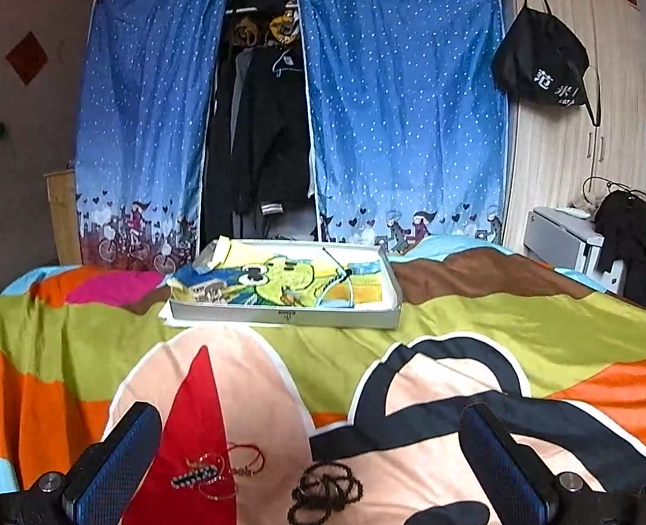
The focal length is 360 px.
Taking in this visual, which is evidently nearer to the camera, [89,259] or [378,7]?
[378,7]

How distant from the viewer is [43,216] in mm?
1997

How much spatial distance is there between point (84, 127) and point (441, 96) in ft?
4.426

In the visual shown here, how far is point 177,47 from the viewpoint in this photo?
1.029 m

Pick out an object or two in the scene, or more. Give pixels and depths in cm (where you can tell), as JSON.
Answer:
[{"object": "black bag", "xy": [542, 58], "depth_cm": 82.0}, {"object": "colourful striped cartoon bedspread", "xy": [546, 330], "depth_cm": 49.1}, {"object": "beaded bar", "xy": [215, 470], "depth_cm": 35.1}, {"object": "dark beaded necklace", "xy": [325, 492]}, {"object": "shallow white box", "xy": [286, 315], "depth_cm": 50.1}]

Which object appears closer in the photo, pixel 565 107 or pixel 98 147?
pixel 565 107

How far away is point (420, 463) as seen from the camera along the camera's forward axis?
34.7cm

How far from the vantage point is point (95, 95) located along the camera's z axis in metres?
1.116

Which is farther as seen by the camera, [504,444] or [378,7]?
[378,7]

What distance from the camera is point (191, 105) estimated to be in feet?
3.565

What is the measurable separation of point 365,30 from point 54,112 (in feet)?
7.744

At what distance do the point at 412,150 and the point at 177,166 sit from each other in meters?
0.805

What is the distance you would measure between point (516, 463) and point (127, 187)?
1458 millimetres

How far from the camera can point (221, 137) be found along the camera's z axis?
115.6 centimetres

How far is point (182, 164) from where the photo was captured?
45.35 inches

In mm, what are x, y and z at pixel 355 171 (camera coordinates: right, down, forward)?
(107, -303, 1156)

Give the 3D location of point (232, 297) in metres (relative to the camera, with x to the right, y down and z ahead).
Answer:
(-0.149, 0.057, 0.576)

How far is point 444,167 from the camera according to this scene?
108.5 cm
